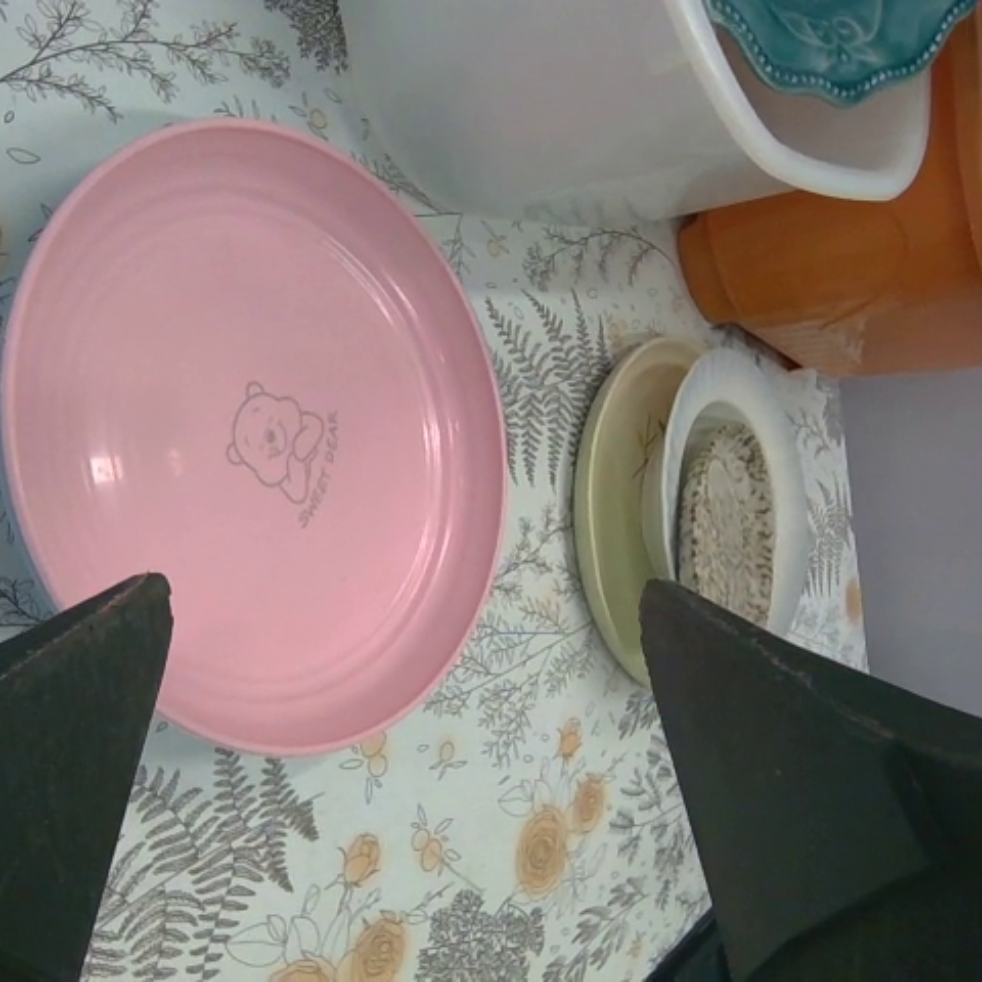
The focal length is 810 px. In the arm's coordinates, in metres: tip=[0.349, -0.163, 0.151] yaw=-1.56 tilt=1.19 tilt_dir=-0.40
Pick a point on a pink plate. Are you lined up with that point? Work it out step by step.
Pink plate: pixel (248, 410)
Spot straight below the gripper: (96, 599)
Error right in the image ~ 0.040 m
Error up in the image ~ 0.063 m
Image right, in the arm's axes = (cos(yaw), sin(yaw)) = (cos(-1.56), sin(-1.56)) = (0.011, -1.000)
Image up, in the arm's axes = (-sin(yaw), cos(yaw)) = (1.000, 0.011)
Move = error right * image right + error up * image up = 0.040 * (0.011, -1.000) + 0.063 * (1.000, 0.011) = (0.063, -0.039) m
Goal = tip + move = (0.349, -0.163) + (0.063, -0.039) = (0.412, -0.202) m
Length of the move = sqrt(0.063**2 + (-0.039)**2) = 0.074 m
Lined up (within 0.02 m)? 0.074 >= 0.02, so no
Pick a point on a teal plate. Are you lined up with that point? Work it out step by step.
Teal plate: pixel (829, 50)
Spot straight below the gripper: (96, 599)
Error right in the image ~ 0.193 m
Error up in the image ~ 0.203 m
Image right, in the arm's axes = (cos(yaw), sin(yaw)) = (cos(-1.56), sin(-1.56)) = (0.011, -1.000)
Image up, in the arm's axes = (-sin(yaw), cos(yaw)) = (1.000, 0.011)
Move = error right * image right + error up * image up = 0.193 * (0.011, -1.000) + 0.203 * (1.000, 0.011) = (0.205, -0.191) m
Goal = tip + move = (0.349, -0.163) + (0.205, -0.191) = (0.554, -0.354) m
Length of the move = sqrt(0.205**2 + (-0.191)**2) = 0.280 m
Lined up (within 0.02 m)? 0.280 >= 0.02, so no
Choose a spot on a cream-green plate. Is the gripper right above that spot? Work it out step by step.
Cream-green plate: pixel (635, 399)
Spot straight below the gripper: (96, 599)
Error right in the image ~ 0.291 m
Error up in the image ~ 0.114 m
Image right, in the arm's axes = (cos(yaw), sin(yaw)) = (cos(-1.56), sin(-1.56)) = (0.011, -1.000)
Image up, in the arm's axes = (-sin(yaw), cos(yaw)) = (1.000, 0.011)
Move = error right * image right + error up * image up = 0.291 * (0.011, -1.000) + 0.114 * (1.000, 0.011) = (0.117, -0.290) m
Goal = tip + move = (0.349, -0.163) + (0.117, -0.290) = (0.466, -0.453) m
Length of the move = sqrt(0.117**2 + (-0.290)**2) = 0.313 m
Lined up (within 0.02 m)? 0.313 >= 0.02, so no
